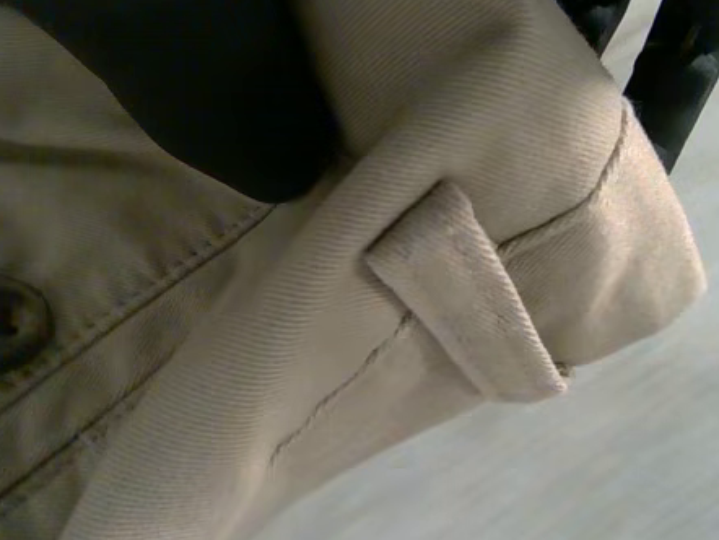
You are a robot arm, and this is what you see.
What depth does the camera see the point at (588, 400) at? No need to be exact.

Close to 51 centimeters.

How far away does the point at (716, 280) sit from the point where this was shot? No need to be exact.

I'd estimate 53 centimeters.

How far away does the point at (480, 519) sit from the point where this was shot? No need to be exact.

That's 50 centimeters.

Please give distance of the point at (614, 508) from the point at (662, 526). No need to be exact.

About 4 centimeters, straight-line.

Estimate the distance from the camera to the point at (636, 357). No need to be exact.

The camera is 52 centimeters from the point at (636, 357).

How far back from the lens is the point at (614, 508)? No need to be exact.

Maybe 49 centimeters.

What's the distance from my viewpoint to the point at (662, 526)? No need to be exact.

About 48 centimeters from the camera.

What's the depth to the point at (695, 410)? No need to be exact.

50 centimeters.

